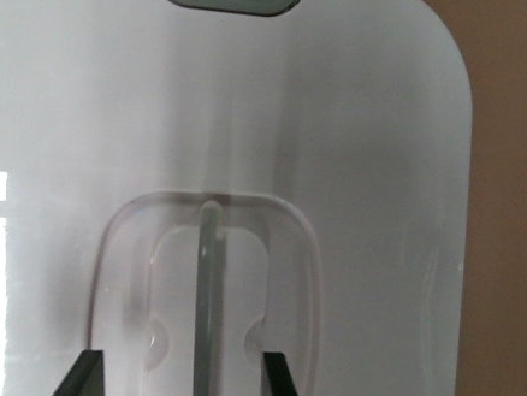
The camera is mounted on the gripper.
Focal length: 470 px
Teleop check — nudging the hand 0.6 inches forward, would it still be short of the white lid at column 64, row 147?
yes
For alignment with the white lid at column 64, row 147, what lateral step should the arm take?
left 0.051 meters
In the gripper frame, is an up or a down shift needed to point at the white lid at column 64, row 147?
up
